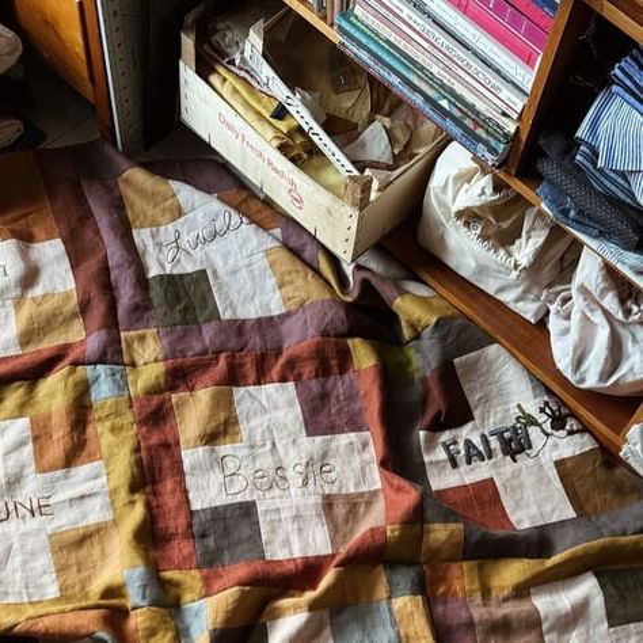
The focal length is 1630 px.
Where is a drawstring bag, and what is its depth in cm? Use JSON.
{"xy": [493, 235], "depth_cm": 219.7}
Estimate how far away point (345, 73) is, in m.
2.329
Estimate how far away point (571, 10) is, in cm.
185.4
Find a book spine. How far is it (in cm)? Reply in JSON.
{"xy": [422, 105], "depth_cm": 209.7}
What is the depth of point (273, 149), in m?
2.236
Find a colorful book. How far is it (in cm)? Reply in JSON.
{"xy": [426, 82], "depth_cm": 207.6}
